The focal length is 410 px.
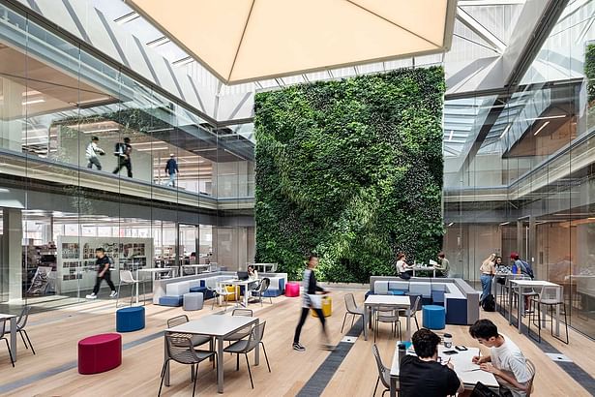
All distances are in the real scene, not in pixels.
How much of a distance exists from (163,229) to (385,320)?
458 inches

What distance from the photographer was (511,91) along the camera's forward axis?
16344 mm

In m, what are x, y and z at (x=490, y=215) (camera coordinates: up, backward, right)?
(-0.67, -16.03, 7.61)

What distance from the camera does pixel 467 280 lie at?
16.6 metres

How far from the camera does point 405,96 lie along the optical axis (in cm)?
1788

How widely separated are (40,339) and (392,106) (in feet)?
49.7

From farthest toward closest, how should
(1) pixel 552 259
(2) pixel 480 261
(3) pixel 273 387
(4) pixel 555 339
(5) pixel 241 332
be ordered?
1. (2) pixel 480 261
2. (1) pixel 552 259
3. (4) pixel 555 339
4. (5) pixel 241 332
5. (3) pixel 273 387

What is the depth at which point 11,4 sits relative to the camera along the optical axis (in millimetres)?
10891

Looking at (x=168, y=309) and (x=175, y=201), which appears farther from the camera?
(x=175, y=201)

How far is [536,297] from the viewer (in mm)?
10734

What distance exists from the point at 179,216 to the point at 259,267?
447cm

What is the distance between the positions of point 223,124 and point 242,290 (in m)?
10.5

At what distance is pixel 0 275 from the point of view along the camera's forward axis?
10.5 meters

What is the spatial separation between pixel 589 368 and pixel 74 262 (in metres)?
13.7

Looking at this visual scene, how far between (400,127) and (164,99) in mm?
10466

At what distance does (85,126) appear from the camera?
13.7 m

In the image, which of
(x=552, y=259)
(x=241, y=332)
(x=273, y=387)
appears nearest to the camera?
(x=273, y=387)

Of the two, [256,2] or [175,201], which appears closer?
[256,2]

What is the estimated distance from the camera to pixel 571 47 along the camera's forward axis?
9891mm

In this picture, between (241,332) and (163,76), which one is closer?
(241,332)

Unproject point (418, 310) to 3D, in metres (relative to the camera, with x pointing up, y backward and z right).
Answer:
(-3.32, -12.12, 3.60)

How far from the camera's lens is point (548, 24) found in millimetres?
11992

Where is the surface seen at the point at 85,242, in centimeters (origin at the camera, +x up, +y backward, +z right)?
(-145, -1338, -696)
